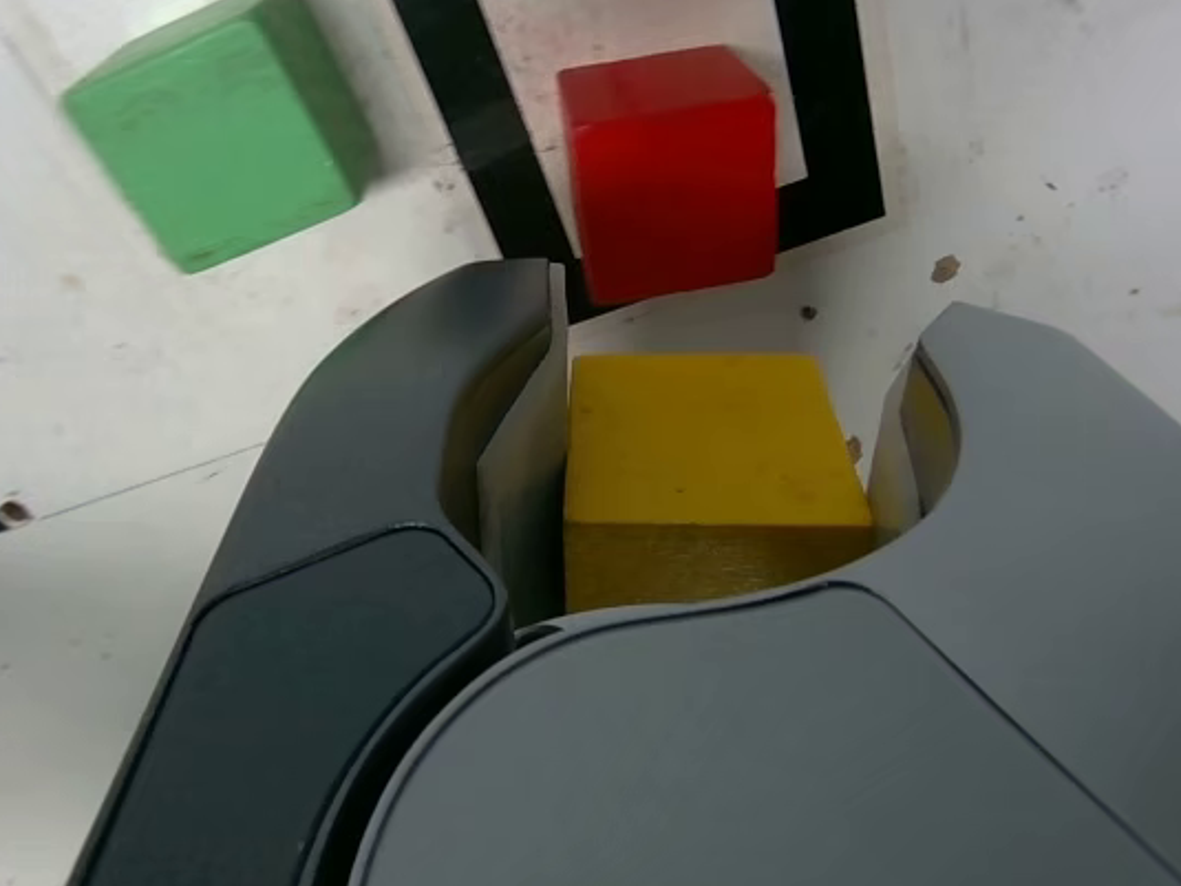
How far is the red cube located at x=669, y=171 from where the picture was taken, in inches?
approx. 7 in
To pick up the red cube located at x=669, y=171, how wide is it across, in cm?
approx. 4 cm
